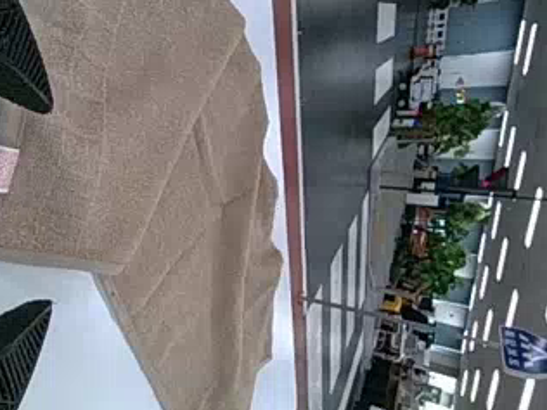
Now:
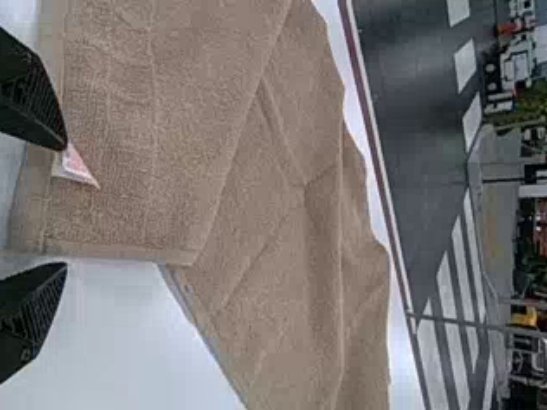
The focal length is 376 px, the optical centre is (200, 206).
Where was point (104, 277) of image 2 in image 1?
[44, 285]
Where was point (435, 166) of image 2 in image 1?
[344, 168]
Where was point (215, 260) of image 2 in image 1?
[139, 269]
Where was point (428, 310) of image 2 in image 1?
[319, 295]
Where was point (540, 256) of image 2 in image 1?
[412, 255]
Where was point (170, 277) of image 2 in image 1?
[100, 283]
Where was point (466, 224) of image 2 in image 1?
[361, 222]
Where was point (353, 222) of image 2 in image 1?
[260, 234]
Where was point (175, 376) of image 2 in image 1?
[95, 364]
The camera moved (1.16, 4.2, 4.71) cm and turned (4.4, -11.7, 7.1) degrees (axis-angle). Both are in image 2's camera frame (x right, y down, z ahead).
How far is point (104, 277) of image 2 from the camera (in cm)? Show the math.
In image 1: (44, 285)
Lens distortion: small
Without the rotation = (44, 285) rotated by (-4.4, 11.7, -7.1) degrees = (138, 324)
Shift in y = 324 − 277 = 47 px
Pixels from centre = 324 − 206 = 118 px
Depth = (focal length × move down − pixels from centre × move ahead) / shift = (376 × 4.2 − 118 × 4.71) / 47 = (1579.2 − 555.78) / 47 = 1023.42 / 47 = 21.8 cm
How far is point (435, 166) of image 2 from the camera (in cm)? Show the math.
In image 1: (344, 168)
Lens distortion: small
Without the rotation = (344, 168) rotated by (-4.4, 11.7, -7.1) degrees = (434, 170)
Shift in y = 170 − 166 = 4 px, too small to triangulate
Estimated depth ≈ 413.3 cm
